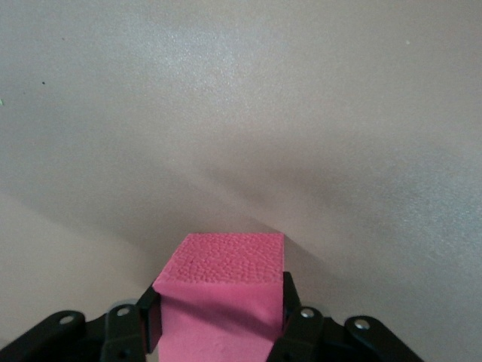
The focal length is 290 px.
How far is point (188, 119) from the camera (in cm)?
16.9
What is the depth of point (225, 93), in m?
0.163
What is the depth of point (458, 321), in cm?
17.3
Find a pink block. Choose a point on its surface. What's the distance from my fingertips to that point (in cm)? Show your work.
Where the fingertips would meet: pixel (225, 294), depth ≈ 16.4 cm
Pink block: pixel (220, 284), depth ≈ 12.6 cm
Ahead = object depth - fingertip depth = 12.6 - 16.4 = -3.8 cm
Right of the fingertips ≈ 0.0 cm
Down from the fingertips ≈ -1.9 cm
Total distance = √(ahead² + right² + down²) = √((-3.8)² + 0.0² + (-1.9)²) = 4.2 cm
